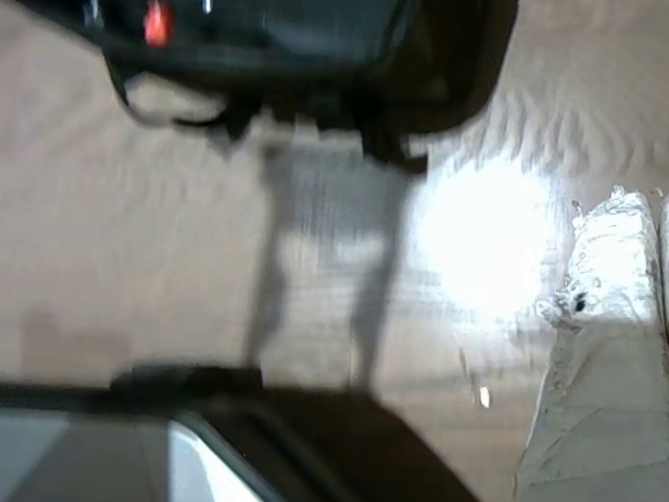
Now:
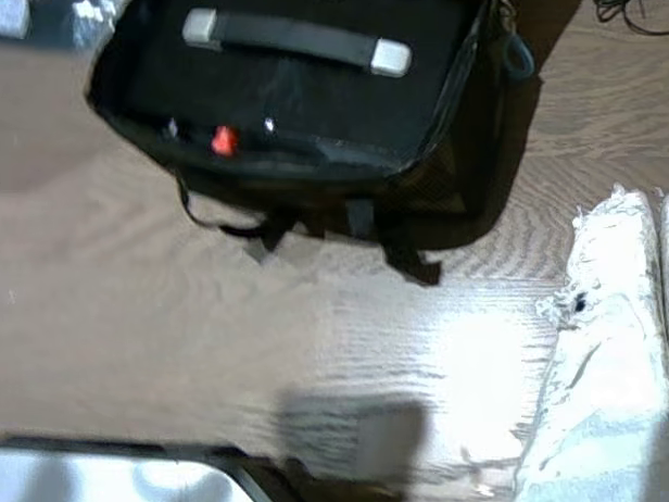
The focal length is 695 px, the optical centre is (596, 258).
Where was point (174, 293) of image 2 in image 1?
[135, 194]
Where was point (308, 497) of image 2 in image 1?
[293, 437]
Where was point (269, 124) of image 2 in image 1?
[207, 3]
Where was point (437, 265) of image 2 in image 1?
[422, 159]
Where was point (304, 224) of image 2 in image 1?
[271, 107]
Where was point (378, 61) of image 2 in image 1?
out of view
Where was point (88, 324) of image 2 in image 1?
[47, 229]
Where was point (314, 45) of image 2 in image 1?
out of view
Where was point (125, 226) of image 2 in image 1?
[70, 118]
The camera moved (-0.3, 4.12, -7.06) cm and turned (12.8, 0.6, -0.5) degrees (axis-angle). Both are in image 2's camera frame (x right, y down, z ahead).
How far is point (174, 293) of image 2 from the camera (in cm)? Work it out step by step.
Same point in image 1: (135, 194)
Lens distortion: too large to triangulate
Depth by eye ≈ 68.6 cm
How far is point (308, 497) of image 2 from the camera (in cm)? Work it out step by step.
Same point in image 1: (293, 437)
Lens distortion: small
Corrected for the turn = (293, 437) rotated by (-12.8, -0.6, 0.5) degrees = (254, 614)
Parallax in y = 614 - 497 = 117 px
Pixels from centre = 614 - 258 = 356 px
Depth = (focal length × move down - pixels from centre × move ahead) / parallax = (695 × 4.12 - 356 × (-7.06)) / 117 = (2863.4 - (-2513.36)) / 117 = 5376.76 / 117 = 46.0 cm
